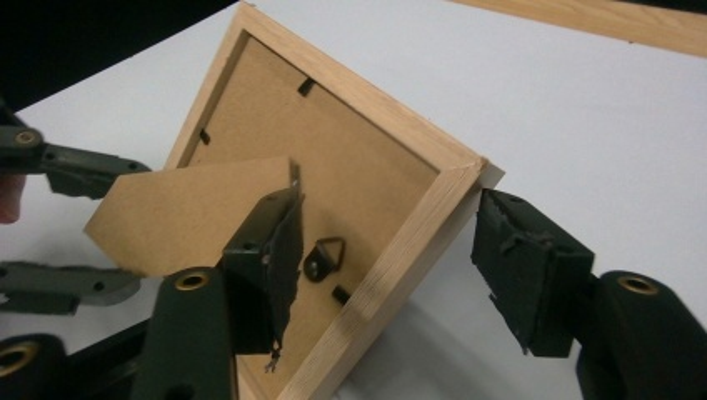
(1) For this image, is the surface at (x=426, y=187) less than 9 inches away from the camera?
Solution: yep
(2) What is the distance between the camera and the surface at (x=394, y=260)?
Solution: 4.2 inches
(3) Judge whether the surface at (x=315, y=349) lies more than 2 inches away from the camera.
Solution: yep
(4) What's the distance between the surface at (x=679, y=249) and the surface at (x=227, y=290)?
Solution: 7.6 inches
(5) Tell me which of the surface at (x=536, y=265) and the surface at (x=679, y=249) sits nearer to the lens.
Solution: the surface at (x=536, y=265)
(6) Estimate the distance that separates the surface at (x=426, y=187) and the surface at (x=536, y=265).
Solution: 1.5 inches
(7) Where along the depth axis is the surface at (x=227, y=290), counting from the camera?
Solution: 2.7 inches
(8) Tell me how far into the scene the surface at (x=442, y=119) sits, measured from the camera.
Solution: 9.6 inches
